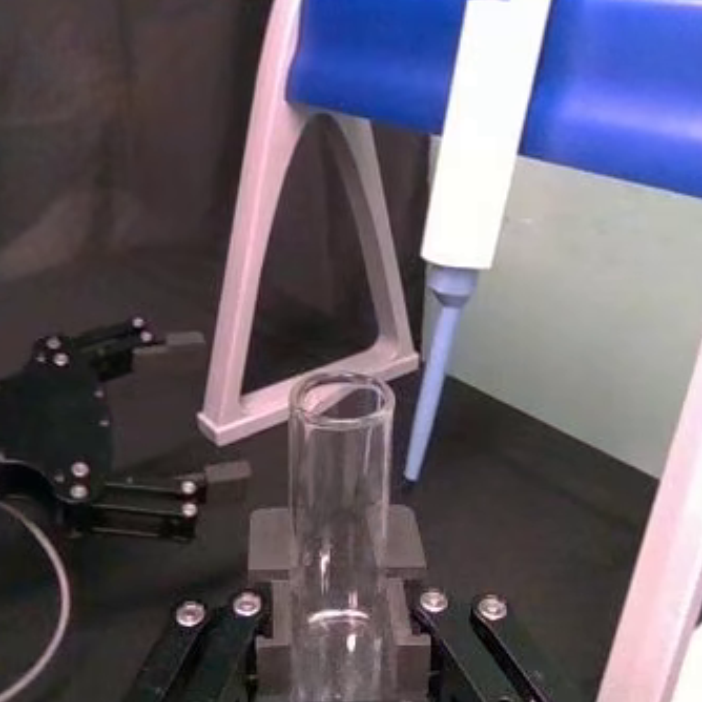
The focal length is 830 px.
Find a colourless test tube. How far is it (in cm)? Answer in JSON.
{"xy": [339, 408], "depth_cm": 14.2}
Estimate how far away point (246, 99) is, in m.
0.839
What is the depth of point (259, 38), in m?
0.819
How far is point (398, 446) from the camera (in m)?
0.509
